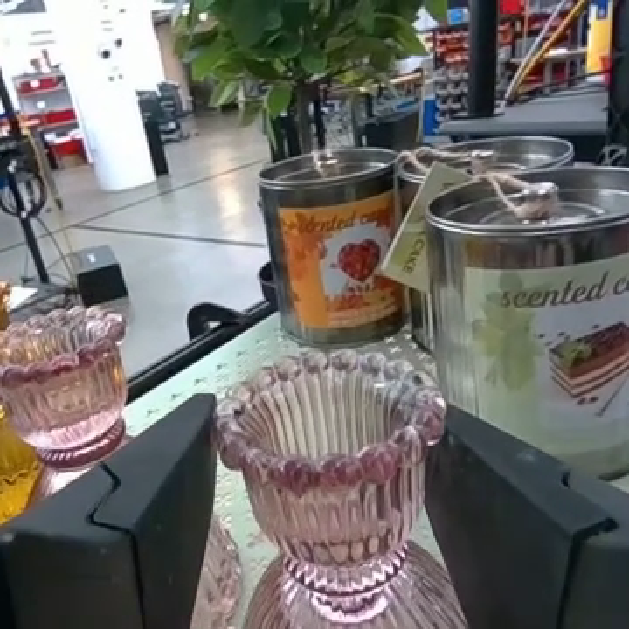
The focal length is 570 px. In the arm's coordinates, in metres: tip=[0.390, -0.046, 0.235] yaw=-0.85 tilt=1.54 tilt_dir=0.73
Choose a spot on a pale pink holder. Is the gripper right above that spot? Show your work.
Pale pink holder: pixel (336, 469)
Going straight down, the gripper lands at: (319, 427)
Offset right in the picture: about 0.001 m
Offset up in the picture: about -0.023 m
Picture right, in the arm's axes = (cos(yaw), sin(yaw)) = (cos(-0.85), sin(-0.85)) = (0.660, -0.751)
Picture up, in the arm's axes = (-sin(yaw), cos(yaw)) = (0.751, 0.660)
Move = offset right * picture right + offset up * picture up = 0.001 * (0.660, -0.751) + (-0.023) * (0.751, 0.660) = (-0.017, -0.016) m
Goal = tip + move = (0.390, -0.046) + (-0.017, -0.016) = (0.373, -0.062) m
Length of the move = sqrt((-0.017)^2 + (-0.016)^2) = 0.023 m
Lined up (within 0.02 m)? 0.023 >= 0.02, so no
